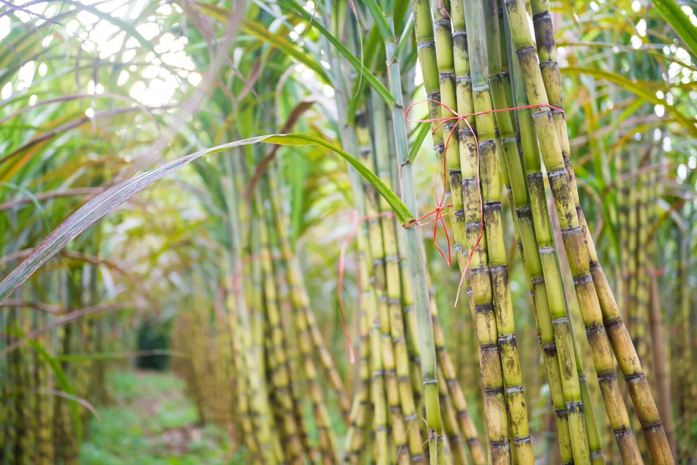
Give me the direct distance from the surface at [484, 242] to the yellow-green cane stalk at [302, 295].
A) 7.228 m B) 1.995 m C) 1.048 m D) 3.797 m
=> C) 1.048 m
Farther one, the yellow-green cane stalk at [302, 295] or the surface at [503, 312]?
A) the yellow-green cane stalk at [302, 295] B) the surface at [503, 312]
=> A) the yellow-green cane stalk at [302, 295]
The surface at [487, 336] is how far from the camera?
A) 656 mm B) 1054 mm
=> B) 1054 mm
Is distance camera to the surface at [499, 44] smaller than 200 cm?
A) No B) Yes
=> B) Yes
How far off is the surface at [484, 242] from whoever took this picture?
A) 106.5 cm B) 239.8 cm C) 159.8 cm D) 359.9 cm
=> A) 106.5 cm
